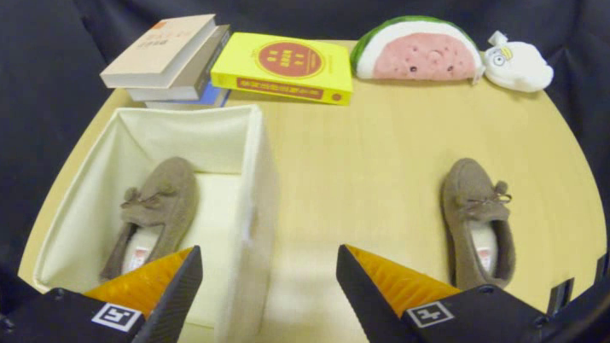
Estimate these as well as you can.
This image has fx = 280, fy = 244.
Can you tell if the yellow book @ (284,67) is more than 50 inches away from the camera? no
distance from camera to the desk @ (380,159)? Its depth is about 42.2 centimetres.
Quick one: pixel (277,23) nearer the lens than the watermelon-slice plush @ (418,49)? no
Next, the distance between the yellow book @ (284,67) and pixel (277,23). I'd say 35.3 centimetres.
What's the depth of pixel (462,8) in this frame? Depth: 61.9 centimetres.
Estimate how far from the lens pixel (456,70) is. 50.2 centimetres, roughly.
